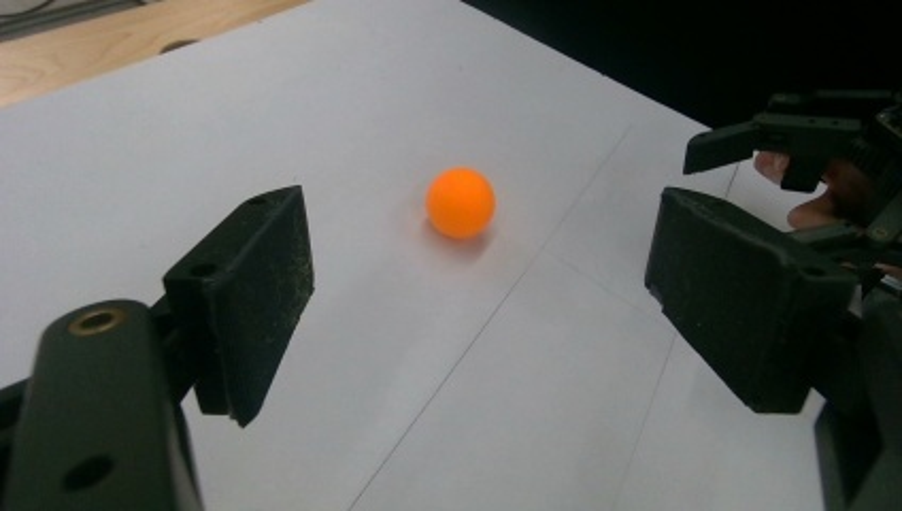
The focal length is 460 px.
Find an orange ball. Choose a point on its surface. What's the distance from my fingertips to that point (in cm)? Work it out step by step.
Where the fingertips would meet: at (470, 235), depth ~ 10.8 cm
Orange ball: at (458, 196), depth ~ 25.2 cm
Forward = object depth - fingertip depth = 25.2 - 10.8 = 14.4 cm
Right of the fingertips ~ 0.0 cm
Down from the fingertips ~ -2.7 cm
Distance = sqrt(forward**2 + right**2 + down**2) = sqrt(14.4**2 + 0.0**2 + (-2.7)**2) = 14.7 cm
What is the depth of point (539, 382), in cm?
23.2
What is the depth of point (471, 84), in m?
0.395
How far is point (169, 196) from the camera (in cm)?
25.3
